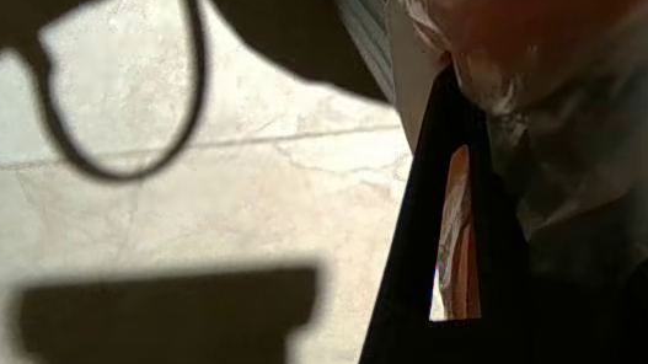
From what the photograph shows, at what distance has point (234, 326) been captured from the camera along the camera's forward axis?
18.70 inches

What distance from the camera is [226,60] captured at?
0.391m

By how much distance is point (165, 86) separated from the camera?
15.49 inches

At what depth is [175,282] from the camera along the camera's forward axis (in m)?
0.453

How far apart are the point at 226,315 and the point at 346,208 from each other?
90 millimetres

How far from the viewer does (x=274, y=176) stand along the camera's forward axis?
429 mm

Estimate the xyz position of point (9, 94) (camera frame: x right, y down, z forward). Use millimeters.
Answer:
(-138, -40, 385)

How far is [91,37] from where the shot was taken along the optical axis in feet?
1.235

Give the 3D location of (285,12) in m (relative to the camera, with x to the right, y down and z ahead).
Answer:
(-0.018, -0.080, 0.384)

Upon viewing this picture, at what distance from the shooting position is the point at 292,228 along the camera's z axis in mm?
448

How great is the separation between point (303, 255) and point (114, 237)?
97 millimetres

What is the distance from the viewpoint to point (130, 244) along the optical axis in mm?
435

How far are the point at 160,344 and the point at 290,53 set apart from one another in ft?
0.606

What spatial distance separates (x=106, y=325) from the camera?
461 mm

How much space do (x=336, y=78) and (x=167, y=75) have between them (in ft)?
0.261

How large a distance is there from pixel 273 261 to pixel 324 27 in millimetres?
137

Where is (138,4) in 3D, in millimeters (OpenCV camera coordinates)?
(-81, -80, 371)

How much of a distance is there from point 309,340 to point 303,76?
6.69 inches
